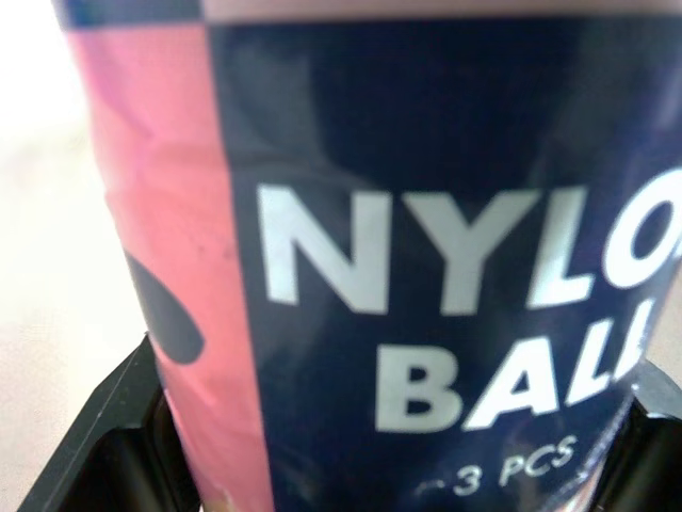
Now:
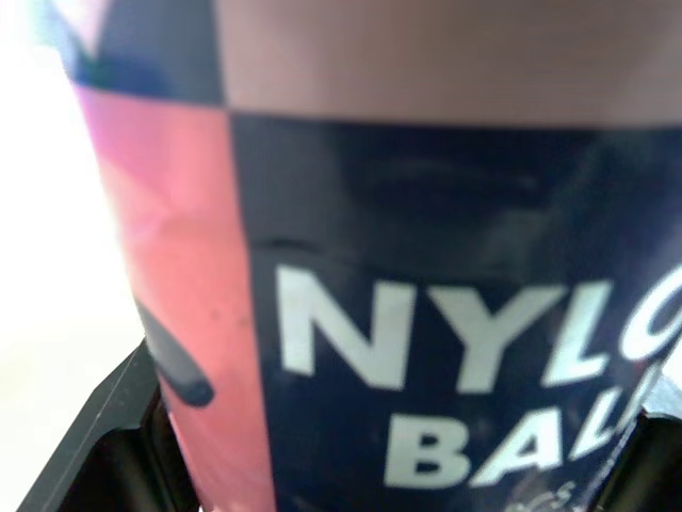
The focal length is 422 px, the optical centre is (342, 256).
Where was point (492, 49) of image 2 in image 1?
out of view
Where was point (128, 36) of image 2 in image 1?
out of view
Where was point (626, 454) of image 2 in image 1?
on the gripper
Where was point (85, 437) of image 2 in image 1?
on the gripper
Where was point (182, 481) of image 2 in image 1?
on the gripper
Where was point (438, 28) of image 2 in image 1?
out of view
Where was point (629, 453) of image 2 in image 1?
on the gripper
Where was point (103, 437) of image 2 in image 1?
on the gripper
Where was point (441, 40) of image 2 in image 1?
out of view
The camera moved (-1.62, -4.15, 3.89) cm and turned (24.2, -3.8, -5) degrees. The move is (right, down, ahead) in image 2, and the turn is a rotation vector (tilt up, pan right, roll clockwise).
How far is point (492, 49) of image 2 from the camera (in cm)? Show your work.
Match in image 1: out of view, so can't triangulate
Depth by eye ≈ 3.0 cm
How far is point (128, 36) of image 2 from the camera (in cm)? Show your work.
Match in image 1: out of view, so can't triangulate
Depth by eye ≈ 3.4 cm
